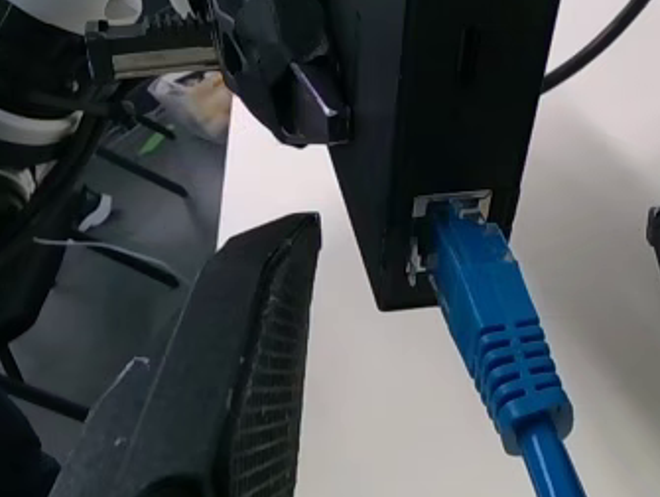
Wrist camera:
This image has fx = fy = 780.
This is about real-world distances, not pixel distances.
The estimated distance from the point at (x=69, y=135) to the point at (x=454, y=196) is 22.2 centimetres.
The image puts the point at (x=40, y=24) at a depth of 25.4 centimetres.
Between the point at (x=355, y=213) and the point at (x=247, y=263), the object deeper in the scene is the point at (x=355, y=213).
